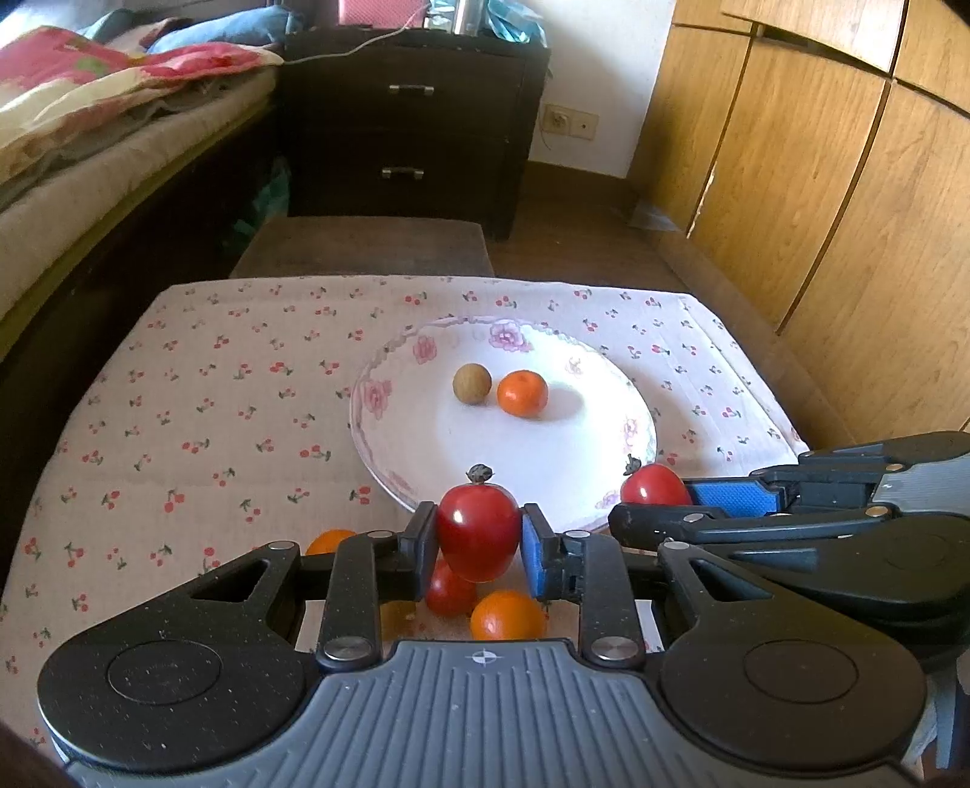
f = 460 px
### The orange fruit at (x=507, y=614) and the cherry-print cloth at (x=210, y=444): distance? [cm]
20.4

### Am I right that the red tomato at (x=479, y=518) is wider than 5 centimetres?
No

